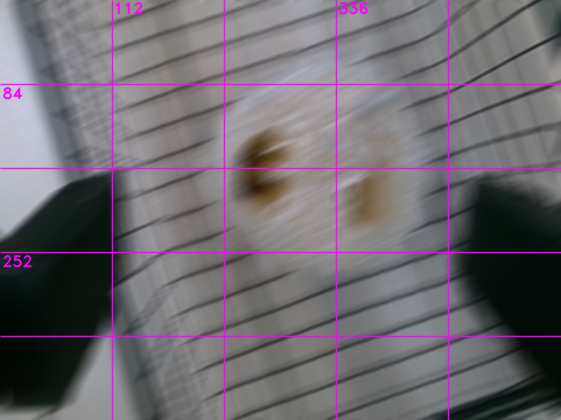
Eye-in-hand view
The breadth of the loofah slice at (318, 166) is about six centimetres.
